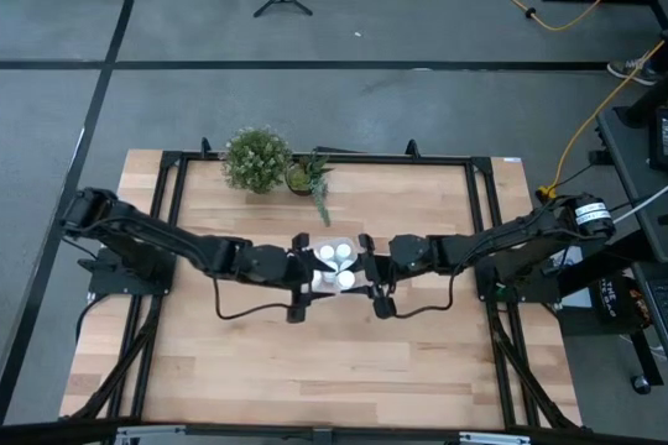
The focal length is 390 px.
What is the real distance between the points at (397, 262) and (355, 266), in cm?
9.8
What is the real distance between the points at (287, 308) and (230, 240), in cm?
17.9
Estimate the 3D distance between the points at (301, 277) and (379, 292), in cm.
21.4
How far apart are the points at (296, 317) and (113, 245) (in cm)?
39.5
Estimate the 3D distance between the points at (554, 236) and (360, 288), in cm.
38.6
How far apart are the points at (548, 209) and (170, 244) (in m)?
0.670
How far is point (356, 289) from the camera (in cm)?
87.0
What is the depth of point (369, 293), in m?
0.845
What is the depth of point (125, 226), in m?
0.666
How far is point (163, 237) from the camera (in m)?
0.695
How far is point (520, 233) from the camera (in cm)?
71.0
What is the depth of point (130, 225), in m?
0.670
